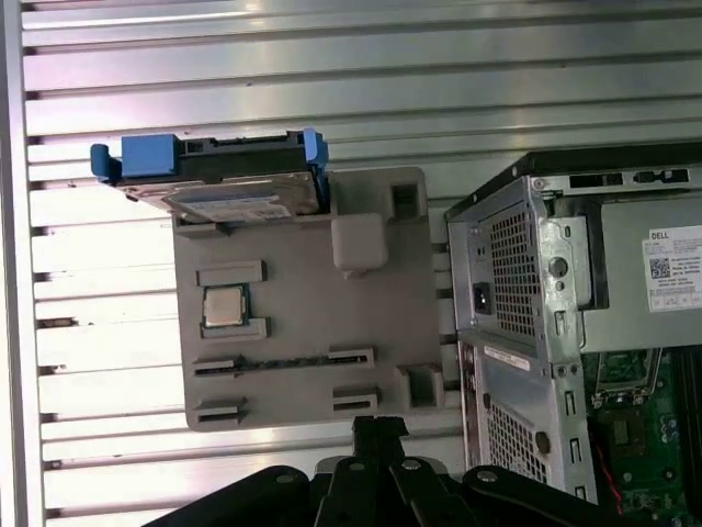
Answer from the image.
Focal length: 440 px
Question: Give me the width of the square silver processor chip at x=223, y=306, please. (in cm)
Answer: around 3cm

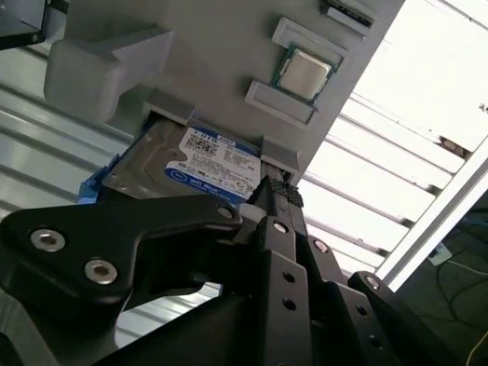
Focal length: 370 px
Question: Give me the width of the small square silver processor chip, please. (in cm)
Answer: around 3cm

